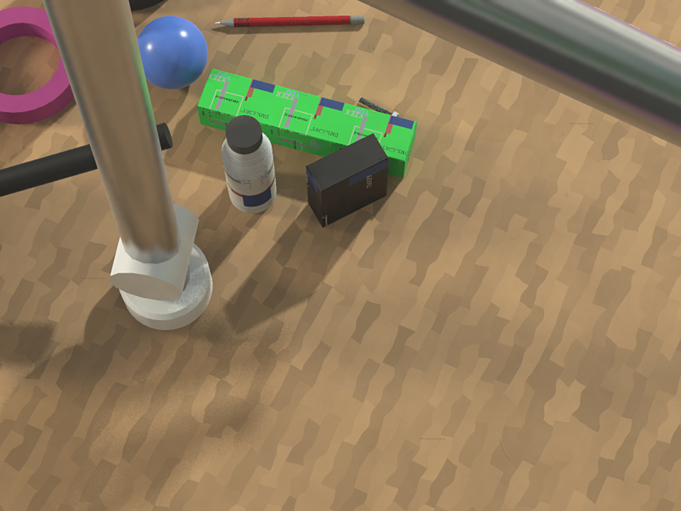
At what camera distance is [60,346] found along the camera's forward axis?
1.197 metres

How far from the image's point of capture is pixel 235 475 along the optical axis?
3.793 ft

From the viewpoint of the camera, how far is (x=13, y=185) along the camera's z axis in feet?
3.766

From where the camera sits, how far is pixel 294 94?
124.6 centimetres

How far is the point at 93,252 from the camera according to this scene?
122.9 cm

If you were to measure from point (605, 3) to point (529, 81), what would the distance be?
0.115 m

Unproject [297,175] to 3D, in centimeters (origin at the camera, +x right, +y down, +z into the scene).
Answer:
(-3.9, -7.3, 125.6)

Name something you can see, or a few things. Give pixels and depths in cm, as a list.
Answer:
- bolt (377, 107): 127.3 cm
- box (347, 179): 116.9 cm

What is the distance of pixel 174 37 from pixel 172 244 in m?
0.238

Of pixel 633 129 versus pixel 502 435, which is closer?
pixel 502 435

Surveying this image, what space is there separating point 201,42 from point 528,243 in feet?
1.135

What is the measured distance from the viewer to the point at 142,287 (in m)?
1.119

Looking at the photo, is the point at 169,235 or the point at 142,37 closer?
the point at 169,235

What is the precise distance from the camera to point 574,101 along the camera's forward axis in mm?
1283

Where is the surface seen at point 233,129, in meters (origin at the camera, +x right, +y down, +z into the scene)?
(-0.089, -0.104, 1.137)

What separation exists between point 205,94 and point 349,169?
167 millimetres

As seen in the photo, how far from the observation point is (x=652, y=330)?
1.202m

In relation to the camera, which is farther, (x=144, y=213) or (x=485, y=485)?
(x=485, y=485)
